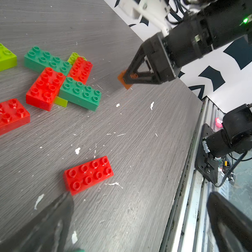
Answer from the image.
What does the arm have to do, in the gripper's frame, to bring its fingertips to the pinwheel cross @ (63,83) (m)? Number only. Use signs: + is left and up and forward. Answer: (+0.125, +0.035, +0.178)
